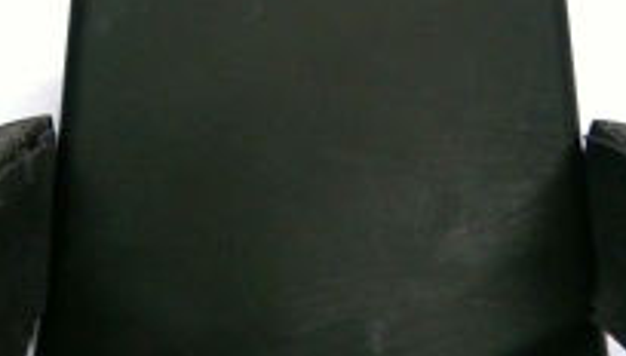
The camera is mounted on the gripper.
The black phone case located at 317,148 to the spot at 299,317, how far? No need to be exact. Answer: Around 2cm, point to point.
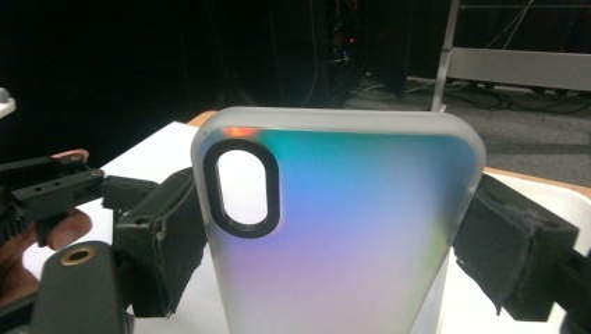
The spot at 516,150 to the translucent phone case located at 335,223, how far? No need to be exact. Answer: Around 171cm, point to point.
